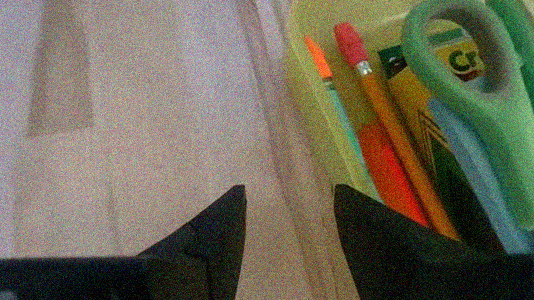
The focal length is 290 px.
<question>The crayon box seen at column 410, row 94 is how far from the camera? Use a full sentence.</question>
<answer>Measured from the camera, the crayon box seen at column 410, row 94 is 12.5 cm away.</answer>
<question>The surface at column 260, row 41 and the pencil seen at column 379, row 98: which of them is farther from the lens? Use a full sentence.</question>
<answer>For the surface at column 260, row 41 versus the pencil seen at column 379, row 98, the deeper object is the surface at column 260, row 41.</answer>
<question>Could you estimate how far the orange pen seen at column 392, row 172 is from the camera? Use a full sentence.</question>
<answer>From the viewpoint of this photo, the orange pen seen at column 392, row 172 is 12.4 cm away.</answer>
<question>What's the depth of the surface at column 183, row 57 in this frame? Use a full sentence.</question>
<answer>The distance between the lens and the surface at column 183, row 57 is 15.9 cm.</answer>
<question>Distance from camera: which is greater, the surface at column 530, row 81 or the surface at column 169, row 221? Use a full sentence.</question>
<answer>Looking at the surface at column 530, row 81 and the surface at column 169, row 221, the one further back is the surface at column 169, row 221.</answer>
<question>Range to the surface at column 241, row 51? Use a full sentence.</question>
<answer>As far as I can tell, the surface at column 241, row 51 is 16.2 cm from the camera.</answer>
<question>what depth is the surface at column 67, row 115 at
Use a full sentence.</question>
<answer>The surface at column 67, row 115 sits 14.7 cm from the camera.</answer>
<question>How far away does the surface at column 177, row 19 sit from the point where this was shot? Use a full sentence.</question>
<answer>The estimated depth of the surface at column 177, row 19 from the camera is 16.5 cm.</answer>
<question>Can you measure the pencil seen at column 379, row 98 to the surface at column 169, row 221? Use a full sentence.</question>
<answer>Taking depth into account, the pencil seen at column 379, row 98 and the surface at column 169, row 221 are 11.4 cm apart.</answer>
